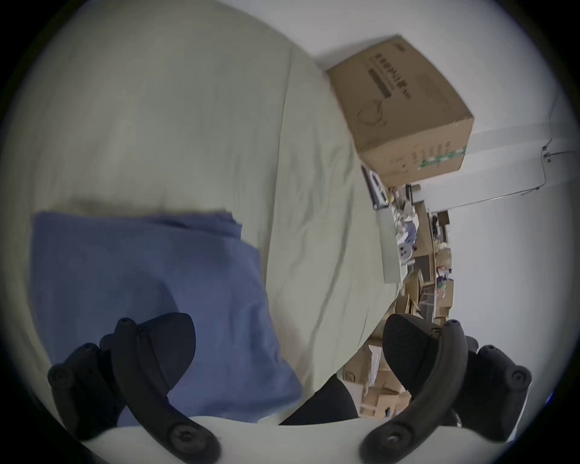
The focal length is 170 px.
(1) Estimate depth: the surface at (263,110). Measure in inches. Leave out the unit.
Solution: 9.2
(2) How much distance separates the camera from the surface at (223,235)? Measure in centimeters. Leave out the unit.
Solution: 15.8
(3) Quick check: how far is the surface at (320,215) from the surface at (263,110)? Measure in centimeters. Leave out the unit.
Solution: 20.5
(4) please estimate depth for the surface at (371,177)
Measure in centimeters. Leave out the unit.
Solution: 59.9
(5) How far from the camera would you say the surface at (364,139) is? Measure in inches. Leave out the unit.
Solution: 21.8
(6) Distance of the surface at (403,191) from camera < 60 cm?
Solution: No.
